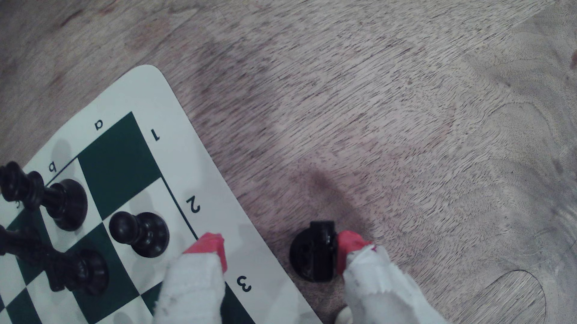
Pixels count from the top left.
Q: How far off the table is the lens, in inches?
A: 5.7 inches
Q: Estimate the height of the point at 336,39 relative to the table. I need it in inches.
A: 0.0 inches
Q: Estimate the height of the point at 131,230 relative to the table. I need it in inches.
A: 1.1 inches
